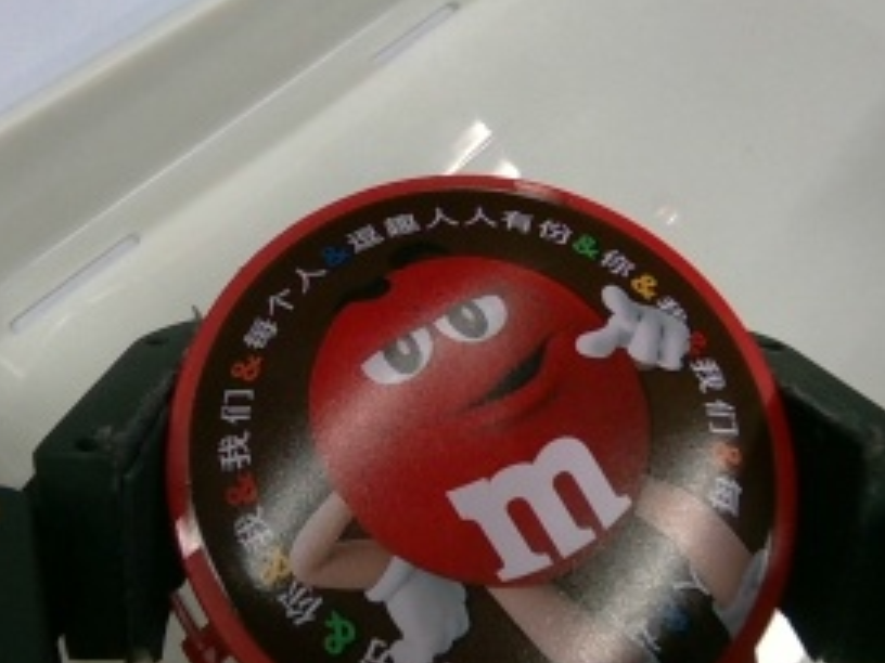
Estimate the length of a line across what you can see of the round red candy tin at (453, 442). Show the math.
Actual size ≈ 6.6 cm
Edge pixels: (170, 442), (789, 442)
Size in the image = 789 - 170 = 619 px
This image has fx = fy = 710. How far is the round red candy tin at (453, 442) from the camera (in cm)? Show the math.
Distance from the camera = focal length * actual size / size in the image = 710 * 6.6 / 619 = 7.6 cm
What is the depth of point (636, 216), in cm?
18.2
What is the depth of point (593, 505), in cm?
7.2
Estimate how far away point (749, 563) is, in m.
0.071
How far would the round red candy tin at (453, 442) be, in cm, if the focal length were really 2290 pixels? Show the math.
Distance from the camera = focal length * actual size / size in the image = 2290 * 6.6 / 619 = 24.4 cm
